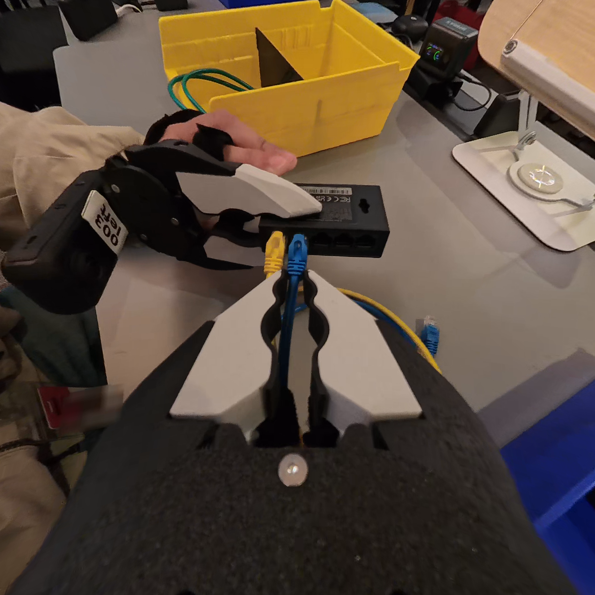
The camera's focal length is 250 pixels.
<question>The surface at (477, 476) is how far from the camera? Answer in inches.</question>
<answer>It's about 2.0in away.</answer>
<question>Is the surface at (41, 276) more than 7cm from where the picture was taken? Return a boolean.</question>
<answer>true</answer>
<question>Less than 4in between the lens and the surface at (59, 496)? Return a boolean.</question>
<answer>false</answer>
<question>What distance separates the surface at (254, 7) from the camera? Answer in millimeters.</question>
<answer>It's about 364mm away.</answer>
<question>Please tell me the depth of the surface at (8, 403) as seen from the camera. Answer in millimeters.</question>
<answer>Roughly 246mm from the viewpoint.</answer>
